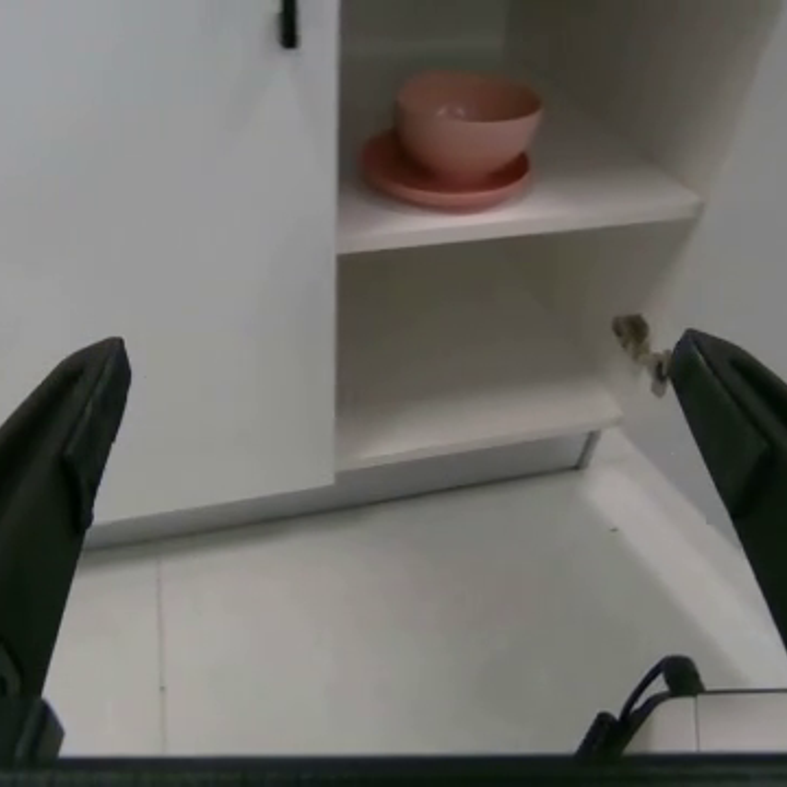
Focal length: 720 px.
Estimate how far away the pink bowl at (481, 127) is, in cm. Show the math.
Real span ≈ 12.7 cm
Opposite edges: (396, 127), (536, 127)
Span in pixels = 536 - 396 = 140 px
Depth = focal length · real span / span in pixels = 720 · 12.7 / 140 = 65.3 cm
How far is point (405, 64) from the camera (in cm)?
93.9
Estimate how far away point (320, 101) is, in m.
0.51
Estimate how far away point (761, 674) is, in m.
0.75
